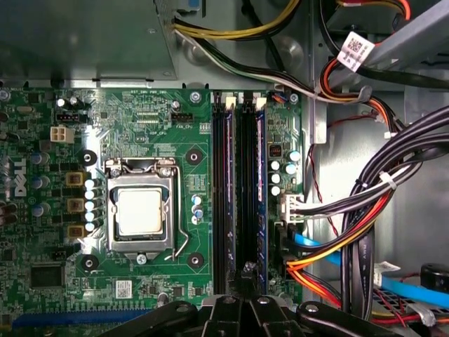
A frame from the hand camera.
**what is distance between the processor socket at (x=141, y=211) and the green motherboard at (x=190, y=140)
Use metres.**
0.06 m

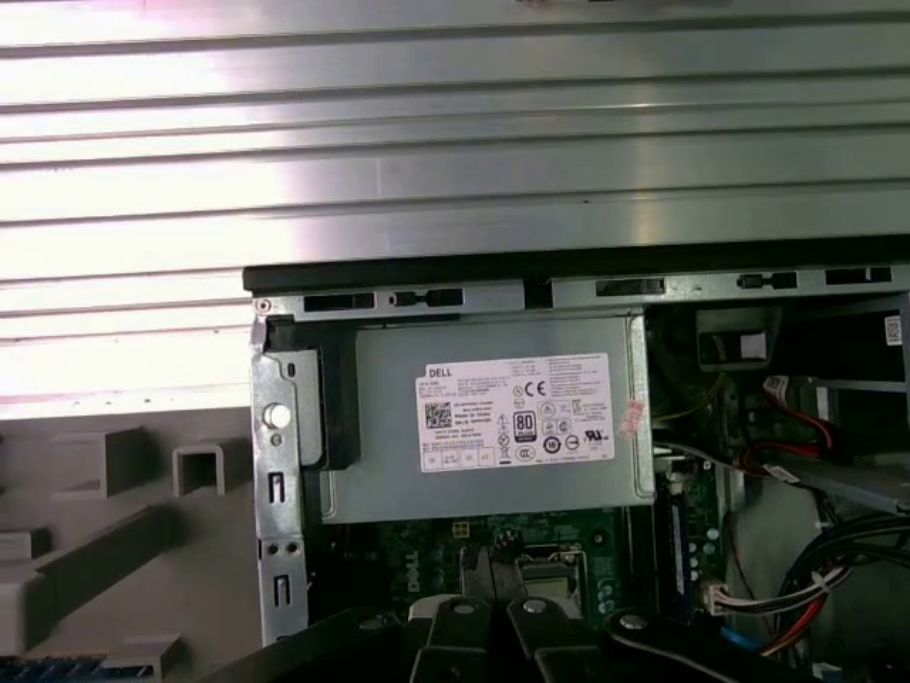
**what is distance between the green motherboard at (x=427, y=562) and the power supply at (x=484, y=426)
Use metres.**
0.18 m

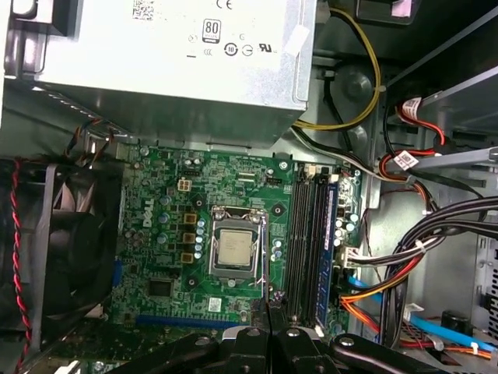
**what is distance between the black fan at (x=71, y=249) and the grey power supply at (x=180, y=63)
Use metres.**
0.12 m

